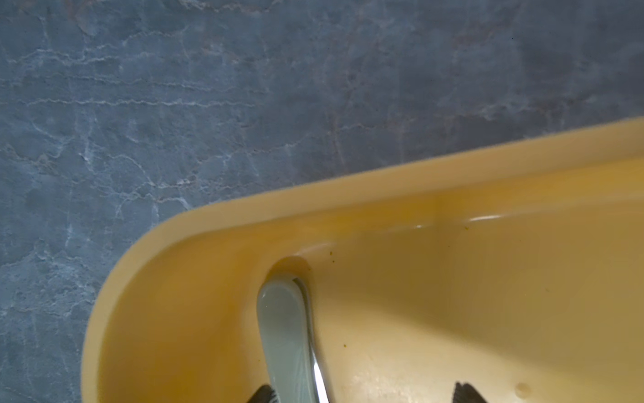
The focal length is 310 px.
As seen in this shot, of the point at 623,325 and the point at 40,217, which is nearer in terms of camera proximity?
the point at 623,325

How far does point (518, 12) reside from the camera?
0.10m

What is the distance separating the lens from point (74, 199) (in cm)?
17.7

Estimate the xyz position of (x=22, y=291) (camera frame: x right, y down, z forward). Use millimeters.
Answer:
(-167, 48, 194)

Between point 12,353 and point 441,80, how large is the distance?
27.2 cm

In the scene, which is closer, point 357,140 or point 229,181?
point 357,140

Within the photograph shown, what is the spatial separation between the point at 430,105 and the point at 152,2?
132 millimetres

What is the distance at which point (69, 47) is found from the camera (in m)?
0.17

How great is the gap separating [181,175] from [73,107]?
6.8 centimetres

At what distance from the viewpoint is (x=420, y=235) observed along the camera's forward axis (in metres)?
0.12

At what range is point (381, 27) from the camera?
121 millimetres

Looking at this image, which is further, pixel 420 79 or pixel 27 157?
pixel 27 157

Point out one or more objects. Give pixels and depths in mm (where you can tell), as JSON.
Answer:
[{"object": "fruit knife", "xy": [288, 354], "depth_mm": 129}, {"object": "storage box", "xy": [497, 160]}]

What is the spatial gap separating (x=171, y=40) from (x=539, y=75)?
0.504 ft

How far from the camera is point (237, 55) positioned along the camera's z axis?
14.2 centimetres

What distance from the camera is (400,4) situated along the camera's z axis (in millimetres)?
119

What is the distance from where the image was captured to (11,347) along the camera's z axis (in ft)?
0.65

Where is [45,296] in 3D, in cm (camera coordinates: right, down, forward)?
(-15.1, 5.0, 18.8)
